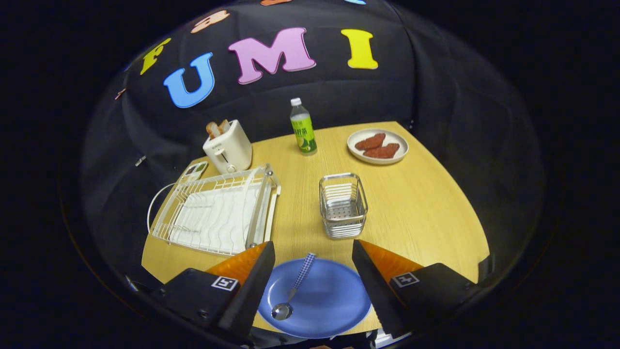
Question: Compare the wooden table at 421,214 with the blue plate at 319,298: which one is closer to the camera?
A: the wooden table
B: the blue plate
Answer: B

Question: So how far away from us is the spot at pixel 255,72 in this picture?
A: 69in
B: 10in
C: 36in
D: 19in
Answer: D

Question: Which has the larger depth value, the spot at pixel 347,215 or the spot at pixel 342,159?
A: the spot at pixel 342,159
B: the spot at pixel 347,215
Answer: A

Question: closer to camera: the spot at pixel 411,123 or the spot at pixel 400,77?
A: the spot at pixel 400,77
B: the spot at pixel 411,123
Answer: A

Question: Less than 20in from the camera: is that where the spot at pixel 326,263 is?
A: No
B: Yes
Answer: B

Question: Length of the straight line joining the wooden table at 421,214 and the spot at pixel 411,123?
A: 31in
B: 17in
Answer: A

